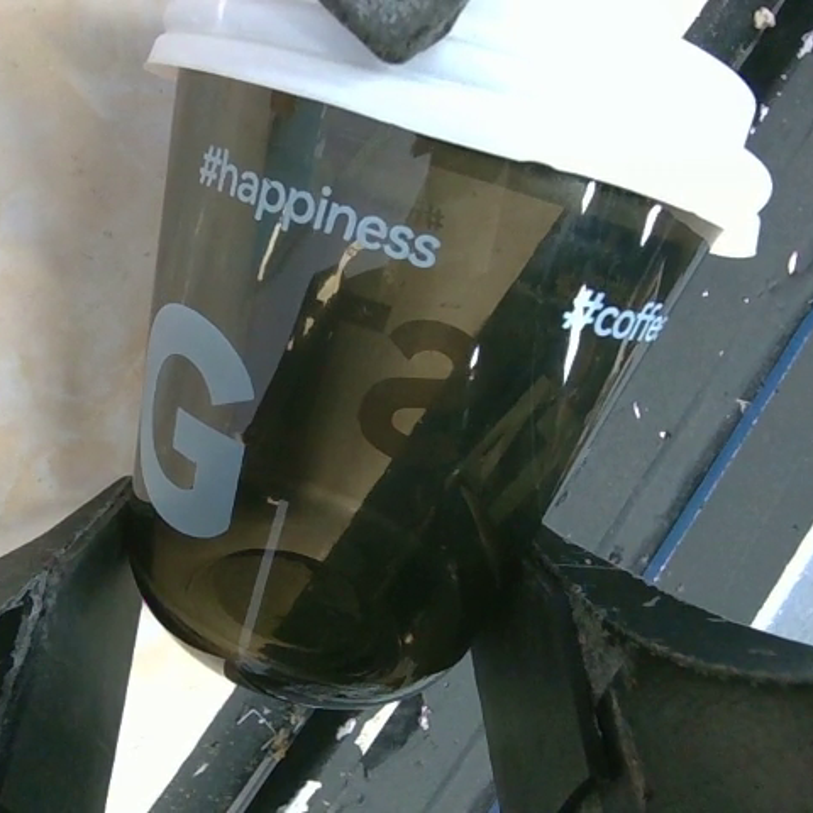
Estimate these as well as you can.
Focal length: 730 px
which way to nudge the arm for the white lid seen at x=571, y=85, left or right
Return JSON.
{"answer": "right"}

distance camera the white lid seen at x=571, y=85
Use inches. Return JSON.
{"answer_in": 2.9}

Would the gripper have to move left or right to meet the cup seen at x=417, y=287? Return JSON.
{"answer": "right"}

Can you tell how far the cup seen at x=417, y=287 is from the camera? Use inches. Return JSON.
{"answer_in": 3.2}

